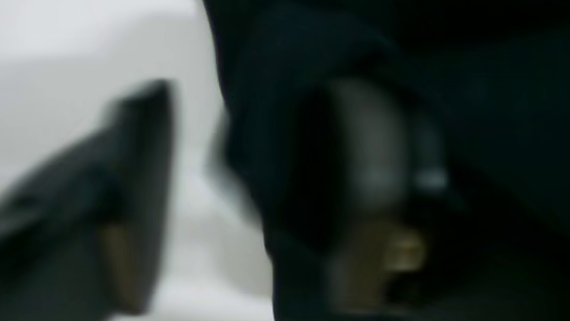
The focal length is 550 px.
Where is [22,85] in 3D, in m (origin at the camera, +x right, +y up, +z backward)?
(-0.103, 0.030, -0.209)

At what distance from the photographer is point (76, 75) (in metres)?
0.195

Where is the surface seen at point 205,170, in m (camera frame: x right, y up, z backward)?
(-0.027, -0.003, -0.187)

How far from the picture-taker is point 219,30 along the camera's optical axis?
16.2cm

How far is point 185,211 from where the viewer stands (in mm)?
198

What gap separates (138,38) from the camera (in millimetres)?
177

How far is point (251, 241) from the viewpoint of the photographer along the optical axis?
191mm

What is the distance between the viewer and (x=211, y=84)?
0.168m

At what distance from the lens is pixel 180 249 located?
208 mm

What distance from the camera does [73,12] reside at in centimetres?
18.6

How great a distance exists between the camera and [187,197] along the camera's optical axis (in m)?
0.196
